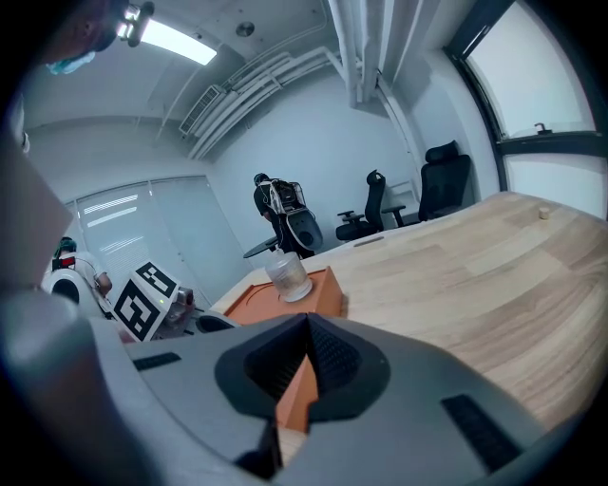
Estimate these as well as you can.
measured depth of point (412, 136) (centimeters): 109
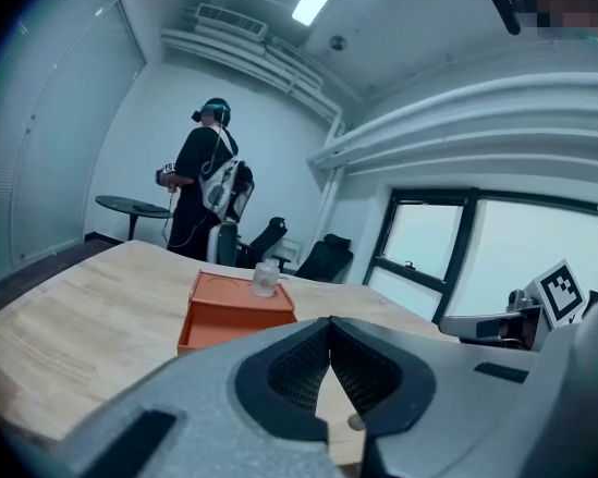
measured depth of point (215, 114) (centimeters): 86
